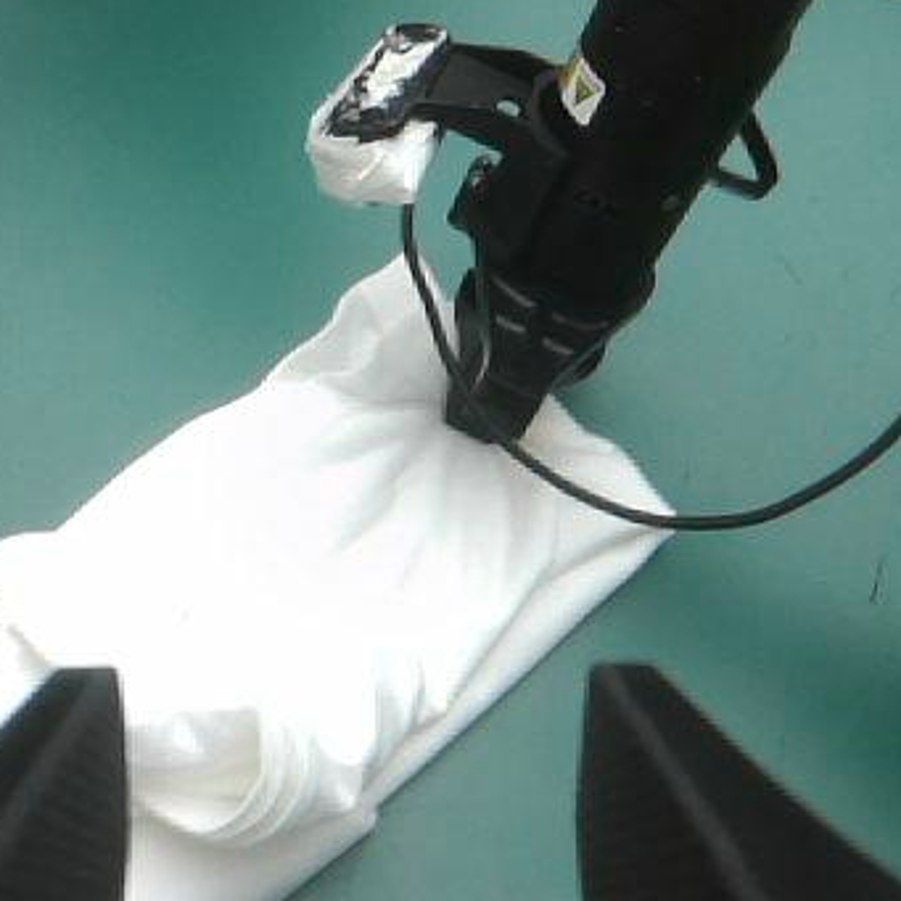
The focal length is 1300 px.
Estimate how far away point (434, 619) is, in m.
0.47
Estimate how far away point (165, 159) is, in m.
0.58
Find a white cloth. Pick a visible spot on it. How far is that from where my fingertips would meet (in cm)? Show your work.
Where the fingertips would meet: pixel (368, 756), depth ≈ 12.0 cm
White cloth: pixel (318, 577), depth ≈ 47.9 cm
Ahead = object depth - fingertip depth = 47.9 - 12.0 = 35.9 cm
Right of the fingertips ≈ -1.4 cm
Down from the fingertips ≈ 2.9 cm
Straight-line distance = √(ahead² + right² + down²) = √(35.9² + (-1.4)² + 2.9²) = 36.0 cm
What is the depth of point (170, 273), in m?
0.55
